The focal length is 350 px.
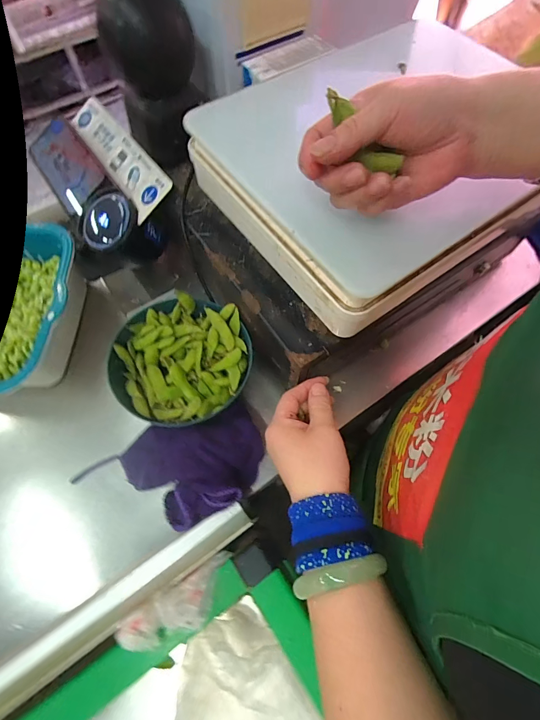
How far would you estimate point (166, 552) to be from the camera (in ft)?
1.12

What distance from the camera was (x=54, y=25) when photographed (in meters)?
1.59

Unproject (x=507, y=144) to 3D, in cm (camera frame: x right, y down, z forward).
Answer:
(15.5, -14.1, 23.0)

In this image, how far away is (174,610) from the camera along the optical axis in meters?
0.34

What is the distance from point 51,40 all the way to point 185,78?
193.3 centimetres

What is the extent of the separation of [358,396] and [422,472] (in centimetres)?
24.5

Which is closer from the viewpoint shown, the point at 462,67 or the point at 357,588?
the point at 357,588

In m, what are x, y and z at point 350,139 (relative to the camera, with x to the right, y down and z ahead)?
(0.050, -0.138, 0.221)

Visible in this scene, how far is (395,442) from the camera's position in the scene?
317 millimetres

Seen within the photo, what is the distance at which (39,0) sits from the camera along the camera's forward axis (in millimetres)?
1499

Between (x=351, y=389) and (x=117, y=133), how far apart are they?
46.1 cm

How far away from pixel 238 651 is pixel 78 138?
2.260 feet

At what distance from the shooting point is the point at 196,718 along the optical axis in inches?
15.74

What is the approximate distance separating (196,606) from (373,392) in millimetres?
316

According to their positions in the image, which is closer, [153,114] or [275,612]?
[275,612]

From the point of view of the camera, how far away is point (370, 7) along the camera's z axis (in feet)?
1.47

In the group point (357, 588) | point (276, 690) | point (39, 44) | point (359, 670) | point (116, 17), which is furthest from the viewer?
point (39, 44)

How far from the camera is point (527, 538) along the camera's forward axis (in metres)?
0.12

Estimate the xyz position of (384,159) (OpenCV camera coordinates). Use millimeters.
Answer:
(77, -136, 238)

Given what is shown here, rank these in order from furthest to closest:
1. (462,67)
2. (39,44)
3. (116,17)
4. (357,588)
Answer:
(39,44) > (462,67) > (116,17) > (357,588)

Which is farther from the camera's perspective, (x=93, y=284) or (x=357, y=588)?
(x=93, y=284)

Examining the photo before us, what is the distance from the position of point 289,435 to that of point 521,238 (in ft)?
1.61

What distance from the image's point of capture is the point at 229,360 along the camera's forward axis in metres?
0.39
